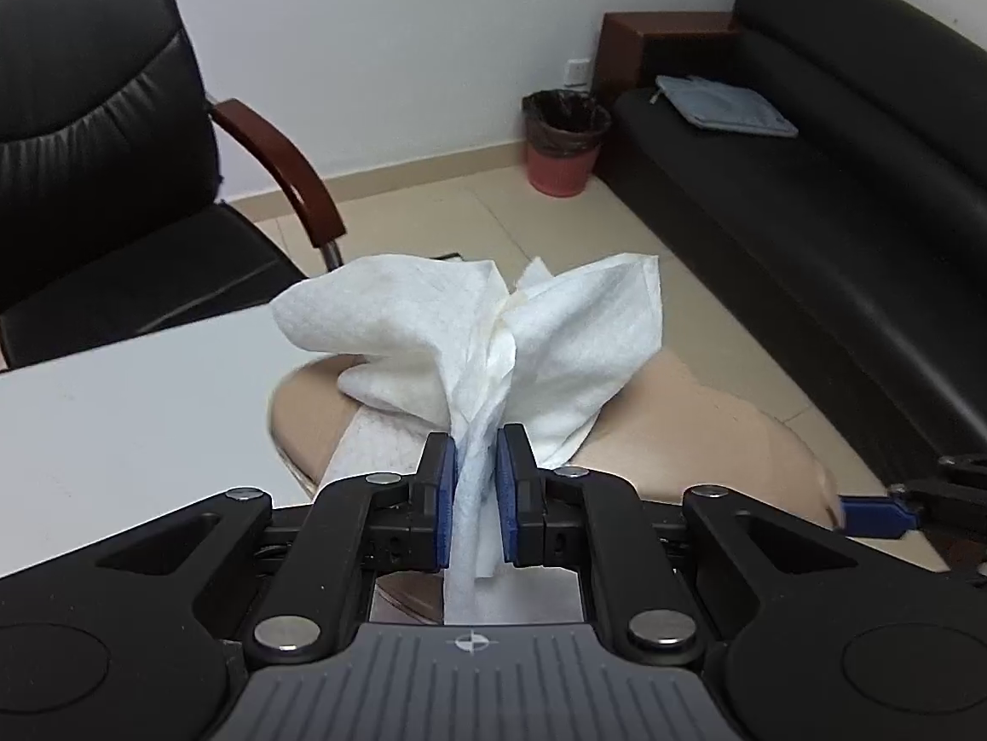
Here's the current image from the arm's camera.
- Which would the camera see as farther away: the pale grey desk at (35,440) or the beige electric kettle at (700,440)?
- the pale grey desk
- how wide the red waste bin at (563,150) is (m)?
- roughly 0.235 m
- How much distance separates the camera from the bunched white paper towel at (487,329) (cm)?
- roughly 16.0 cm
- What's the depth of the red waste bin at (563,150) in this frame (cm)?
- roughly 183.9 cm
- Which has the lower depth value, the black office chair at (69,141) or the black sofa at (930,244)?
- the black office chair
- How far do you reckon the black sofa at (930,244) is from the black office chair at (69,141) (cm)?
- roughly 191.0 cm
